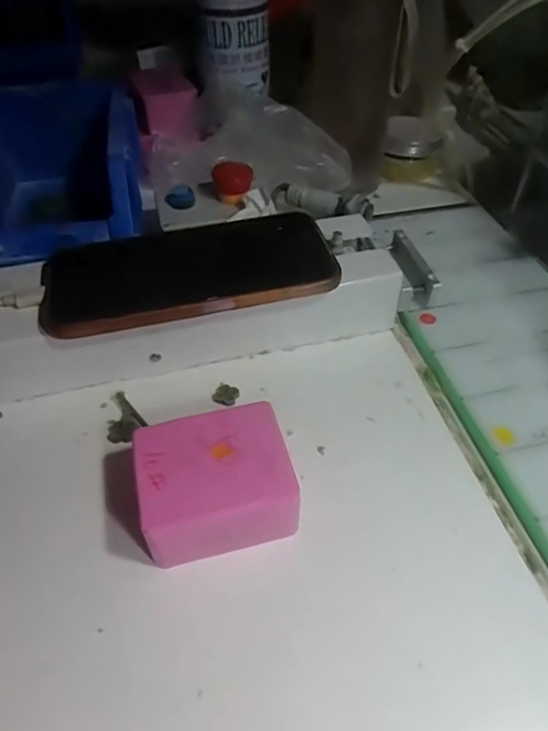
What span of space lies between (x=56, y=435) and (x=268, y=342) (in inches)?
5.22

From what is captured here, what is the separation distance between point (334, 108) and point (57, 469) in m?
0.39

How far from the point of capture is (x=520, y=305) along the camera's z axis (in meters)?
0.36

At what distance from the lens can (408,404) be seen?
1.021ft

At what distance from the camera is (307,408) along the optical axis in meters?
0.31

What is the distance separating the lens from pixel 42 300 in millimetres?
298

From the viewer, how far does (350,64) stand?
451 mm

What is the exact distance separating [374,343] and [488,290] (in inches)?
3.60

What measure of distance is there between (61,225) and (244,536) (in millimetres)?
246

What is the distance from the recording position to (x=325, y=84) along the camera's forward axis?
47.4 centimetres

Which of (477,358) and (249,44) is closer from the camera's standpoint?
(477,358)

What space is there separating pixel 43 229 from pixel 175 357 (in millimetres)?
138

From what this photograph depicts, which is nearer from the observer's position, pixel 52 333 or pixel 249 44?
pixel 52 333

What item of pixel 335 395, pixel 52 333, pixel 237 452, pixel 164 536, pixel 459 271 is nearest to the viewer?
pixel 164 536

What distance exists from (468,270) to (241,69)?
261 mm

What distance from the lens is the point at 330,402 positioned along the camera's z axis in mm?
315

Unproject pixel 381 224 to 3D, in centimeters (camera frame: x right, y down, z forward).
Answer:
(8.4, -11.0, 42.5)

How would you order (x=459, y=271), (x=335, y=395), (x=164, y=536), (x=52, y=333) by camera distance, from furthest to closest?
(x=459, y=271)
(x=335, y=395)
(x=52, y=333)
(x=164, y=536)

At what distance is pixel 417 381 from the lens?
1.058ft

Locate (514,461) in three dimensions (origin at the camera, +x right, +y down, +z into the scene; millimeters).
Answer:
(123, 49, 275)

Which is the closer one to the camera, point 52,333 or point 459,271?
point 52,333

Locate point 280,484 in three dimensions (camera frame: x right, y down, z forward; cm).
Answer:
(0.3, 5.2, 23.4)

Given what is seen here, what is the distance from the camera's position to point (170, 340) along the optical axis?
30.9 centimetres
